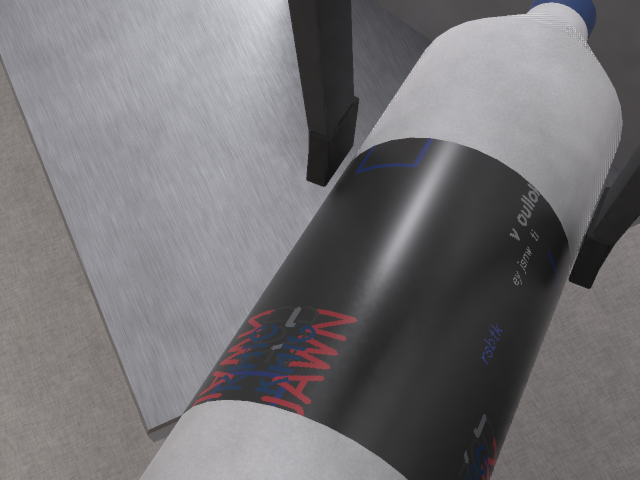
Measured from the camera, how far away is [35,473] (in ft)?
3.844

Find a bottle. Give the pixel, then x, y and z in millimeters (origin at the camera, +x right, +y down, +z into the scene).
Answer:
[420, 271], at (29, 9, 276)

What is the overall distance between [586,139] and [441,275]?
0.098 m

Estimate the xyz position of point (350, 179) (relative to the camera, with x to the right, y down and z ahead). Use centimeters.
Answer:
(1.0, -2.0, 31.9)

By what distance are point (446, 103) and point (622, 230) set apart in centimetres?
7.5

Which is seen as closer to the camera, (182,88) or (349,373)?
(349,373)

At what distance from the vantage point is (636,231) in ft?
4.226

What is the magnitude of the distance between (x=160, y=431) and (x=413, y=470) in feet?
1.175

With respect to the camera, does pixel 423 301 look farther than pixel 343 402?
Yes

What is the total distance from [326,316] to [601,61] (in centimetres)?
35.9

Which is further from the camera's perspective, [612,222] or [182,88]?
[182,88]

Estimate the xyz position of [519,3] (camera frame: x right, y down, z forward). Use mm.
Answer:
(118, -140, 570)

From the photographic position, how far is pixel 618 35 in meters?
0.532

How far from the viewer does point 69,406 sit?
1202mm

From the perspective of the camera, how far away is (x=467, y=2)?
1.982 ft

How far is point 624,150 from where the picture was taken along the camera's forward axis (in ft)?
2.005

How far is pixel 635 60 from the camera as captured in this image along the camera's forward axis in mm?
539

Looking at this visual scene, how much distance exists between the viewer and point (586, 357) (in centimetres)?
122.4
